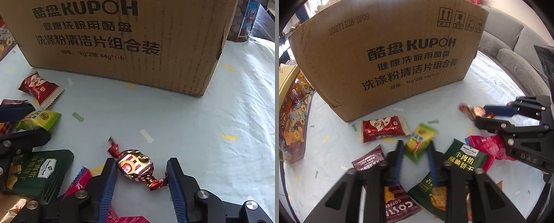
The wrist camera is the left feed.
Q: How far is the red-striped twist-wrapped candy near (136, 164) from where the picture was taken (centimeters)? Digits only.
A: 11
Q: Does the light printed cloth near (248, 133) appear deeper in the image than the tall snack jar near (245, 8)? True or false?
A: False
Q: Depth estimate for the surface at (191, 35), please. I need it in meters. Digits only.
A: 0.10
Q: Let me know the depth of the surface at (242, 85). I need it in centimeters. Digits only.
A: 17
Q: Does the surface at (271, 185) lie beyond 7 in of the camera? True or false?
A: False
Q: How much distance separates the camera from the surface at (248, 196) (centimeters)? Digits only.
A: 10
